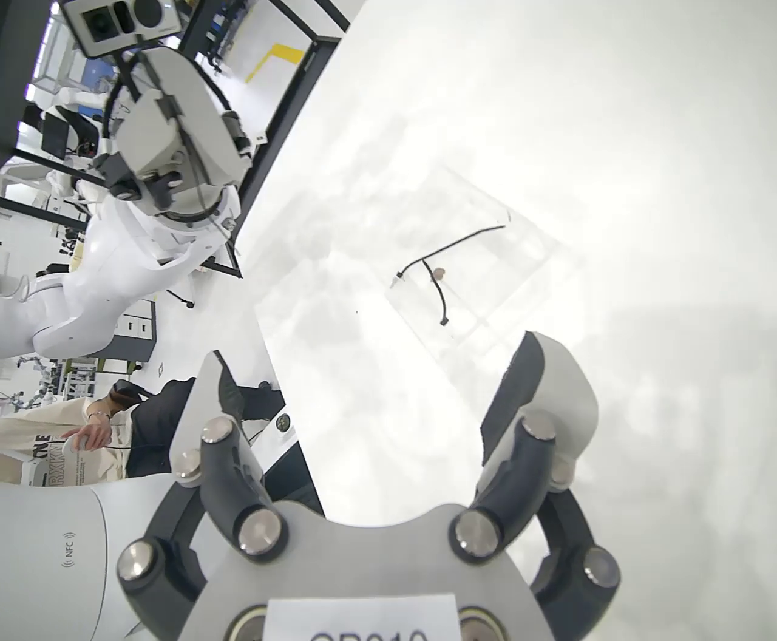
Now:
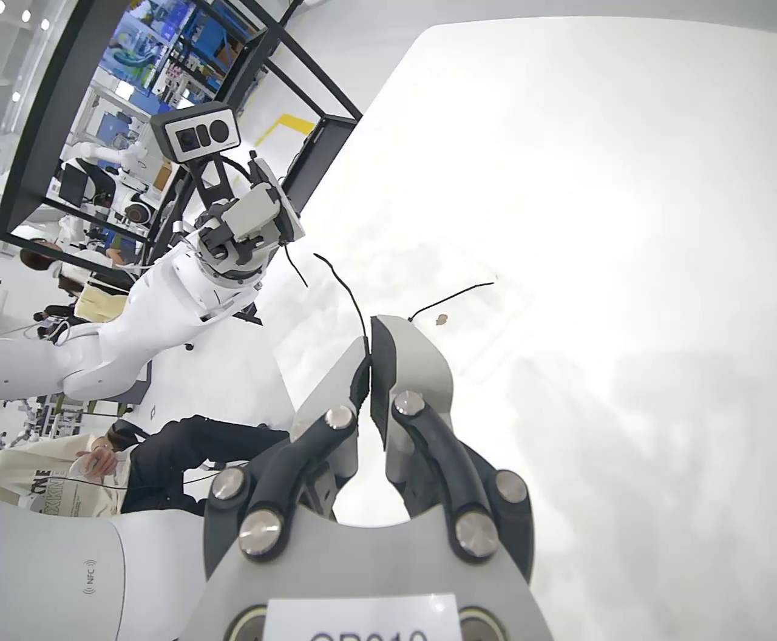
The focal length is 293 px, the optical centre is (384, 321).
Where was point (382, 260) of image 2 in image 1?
[375, 199]
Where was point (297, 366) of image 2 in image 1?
[282, 325]
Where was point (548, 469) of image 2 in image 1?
hidden
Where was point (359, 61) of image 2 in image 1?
out of view
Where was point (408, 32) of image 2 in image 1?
out of view
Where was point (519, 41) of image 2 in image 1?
out of view
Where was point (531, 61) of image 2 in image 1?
out of view
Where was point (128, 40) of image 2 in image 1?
out of view
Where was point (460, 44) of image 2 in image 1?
out of view
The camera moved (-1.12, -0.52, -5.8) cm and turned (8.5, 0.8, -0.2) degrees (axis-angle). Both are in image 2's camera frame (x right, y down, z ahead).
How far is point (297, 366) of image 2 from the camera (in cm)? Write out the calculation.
Match in image 1: (282, 325)
Lens distortion: small
Corrected for the turn = (282, 325) rotated by (-8.5, -0.8, 0.2) degrees = (276, 369)
Parallax in x = 276 − 297 = -21 px
Pixels from centre = 276 − 384 = -108 px
Depth = (focal length × move right − pixels from centre × move ahead) / parallax = (293 × (-1.12) − (-108) × (-5.8)) / (-21) = (-328.16 − 626.4) / (-21) = -954.56 / (-21) = 45.5 cm
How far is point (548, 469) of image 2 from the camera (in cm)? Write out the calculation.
Match in image 1: hidden, so can't triangulate
Depth ≈ 21.2 cm
